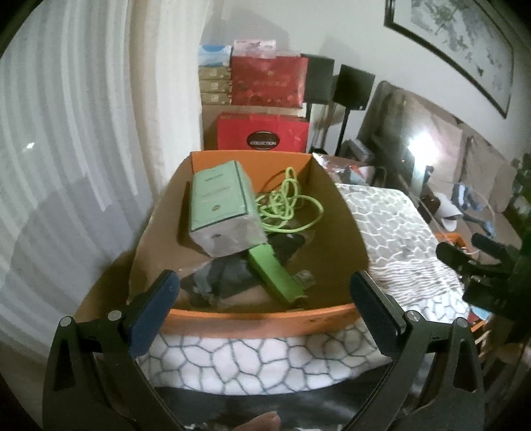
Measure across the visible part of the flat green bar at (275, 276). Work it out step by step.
Physical size ~ 3.6 cm
Opposite edges: (264, 286), (285, 269)
Size in pixels = sqrt((285 - 264)**2 + (286 - 269)**2) = 27 px
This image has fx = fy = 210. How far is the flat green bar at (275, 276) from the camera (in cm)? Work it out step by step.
Distance = focal length * physical size / size in pixels = 210 * 3.6 / 27 = 28.0 cm
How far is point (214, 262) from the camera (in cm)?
29.3
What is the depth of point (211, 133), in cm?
74.5
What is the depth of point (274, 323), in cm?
16.6
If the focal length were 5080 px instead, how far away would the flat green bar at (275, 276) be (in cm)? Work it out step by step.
Distance = focal length * physical size / size in pixels = 5080 * 3.6 / 27 = 677.3 cm
